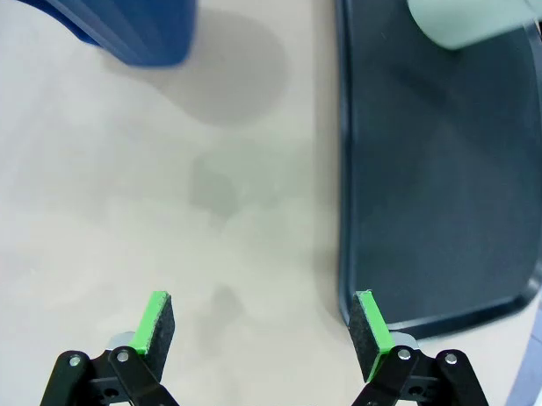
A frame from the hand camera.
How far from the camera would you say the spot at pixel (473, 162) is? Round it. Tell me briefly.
Roughly 0.23 metres.

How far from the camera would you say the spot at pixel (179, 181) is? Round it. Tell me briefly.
Roughly 0.20 metres.

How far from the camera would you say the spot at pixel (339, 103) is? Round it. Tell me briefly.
Roughly 0.20 metres.

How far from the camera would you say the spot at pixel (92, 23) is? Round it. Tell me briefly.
Roughly 0.10 metres.

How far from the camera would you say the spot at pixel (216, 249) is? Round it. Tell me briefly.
Roughly 0.21 metres.

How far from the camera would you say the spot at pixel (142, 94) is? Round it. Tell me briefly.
Roughly 0.19 metres.

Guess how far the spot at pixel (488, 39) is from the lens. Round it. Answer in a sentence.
The camera is 0.22 metres from the spot at pixel (488, 39).

